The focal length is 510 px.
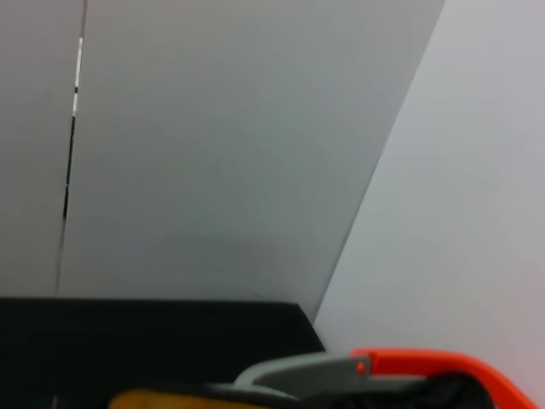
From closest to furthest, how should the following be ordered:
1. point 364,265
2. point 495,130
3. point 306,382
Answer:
point 306,382 < point 495,130 < point 364,265

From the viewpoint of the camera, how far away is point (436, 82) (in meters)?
0.611

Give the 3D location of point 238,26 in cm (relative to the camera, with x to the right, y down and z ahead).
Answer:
(-4.2, -19.2, 55.6)

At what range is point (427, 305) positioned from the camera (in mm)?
590

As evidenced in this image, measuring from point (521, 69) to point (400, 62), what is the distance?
0.167m

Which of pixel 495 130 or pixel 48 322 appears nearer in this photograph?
pixel 495 130

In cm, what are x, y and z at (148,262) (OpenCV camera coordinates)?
(-17.1, 7.5, 68.0)

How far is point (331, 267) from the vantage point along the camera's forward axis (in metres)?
0.789

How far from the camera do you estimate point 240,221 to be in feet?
2.266

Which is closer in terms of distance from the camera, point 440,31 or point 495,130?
point 495,130

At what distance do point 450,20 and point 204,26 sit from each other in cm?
28.1

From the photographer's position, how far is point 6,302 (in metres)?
0.621

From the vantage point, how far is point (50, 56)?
1.700 feet

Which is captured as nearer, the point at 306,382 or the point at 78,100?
the point at 306,382

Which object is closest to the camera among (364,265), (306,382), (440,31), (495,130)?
(306,382)

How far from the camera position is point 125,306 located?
2.227 feet

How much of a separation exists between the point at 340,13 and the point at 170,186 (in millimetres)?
282

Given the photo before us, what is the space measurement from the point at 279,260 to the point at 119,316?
0.231 metres

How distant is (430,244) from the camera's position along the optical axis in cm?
59.4

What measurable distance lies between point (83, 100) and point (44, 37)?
0.233 feet

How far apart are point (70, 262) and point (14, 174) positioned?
13.3cm

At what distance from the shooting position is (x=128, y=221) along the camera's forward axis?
0.640m

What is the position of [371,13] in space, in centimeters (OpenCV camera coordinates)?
(10.6, -22.0, 59.3)
